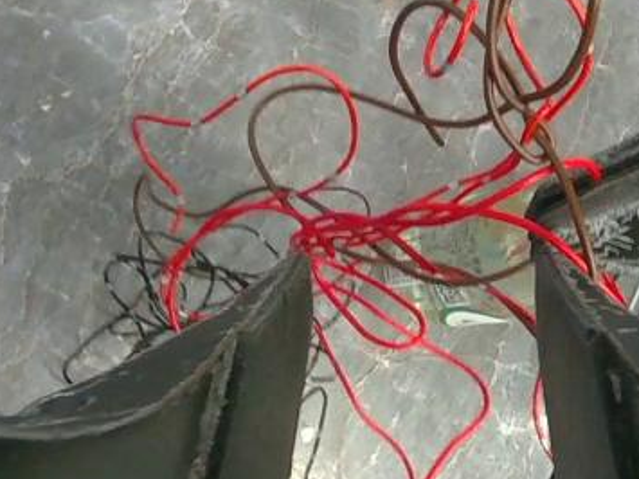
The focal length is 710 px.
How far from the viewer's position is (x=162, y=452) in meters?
0.066

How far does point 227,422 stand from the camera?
3.31 inches

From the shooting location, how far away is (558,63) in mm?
492

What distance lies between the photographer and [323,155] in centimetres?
38.7

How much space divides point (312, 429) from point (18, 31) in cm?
22.7

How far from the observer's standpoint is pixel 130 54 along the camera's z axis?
1.136 feet

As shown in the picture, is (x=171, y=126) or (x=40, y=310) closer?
(x=40, y=310)

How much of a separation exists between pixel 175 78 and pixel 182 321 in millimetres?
117

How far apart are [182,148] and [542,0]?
302 millimetres

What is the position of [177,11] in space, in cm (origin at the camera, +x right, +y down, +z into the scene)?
(-7.1, -11.5, 36.1)

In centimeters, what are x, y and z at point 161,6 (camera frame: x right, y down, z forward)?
(-7.8, -11.6, 35.7)

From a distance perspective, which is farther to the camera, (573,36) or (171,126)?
(573,36)

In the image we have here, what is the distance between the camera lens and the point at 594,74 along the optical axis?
51.0cm

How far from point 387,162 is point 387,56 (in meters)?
0.067

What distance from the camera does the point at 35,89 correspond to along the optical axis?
1.065 feet

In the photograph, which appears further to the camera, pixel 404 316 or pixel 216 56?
pixel 404 316

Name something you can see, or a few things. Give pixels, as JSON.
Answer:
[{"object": "cables", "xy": [369, 231]}]

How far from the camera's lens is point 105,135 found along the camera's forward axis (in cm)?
33.5
